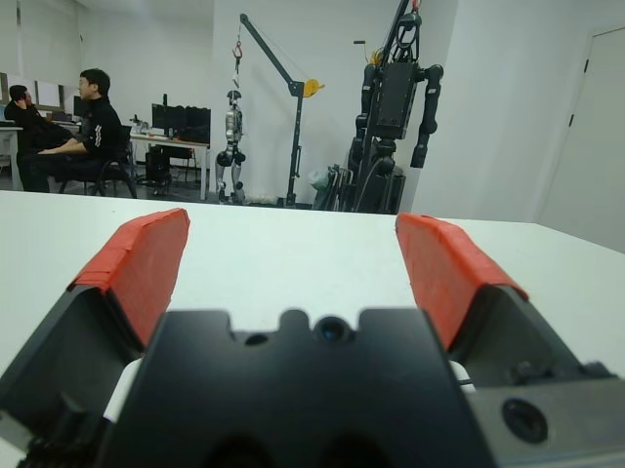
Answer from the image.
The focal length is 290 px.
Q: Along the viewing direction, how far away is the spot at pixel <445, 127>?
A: Its depth is about 2.41 m.
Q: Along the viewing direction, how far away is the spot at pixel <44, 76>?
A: Its depth is about 3.61 m.
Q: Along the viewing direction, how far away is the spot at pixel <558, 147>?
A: Its depth is about 2.39 m.
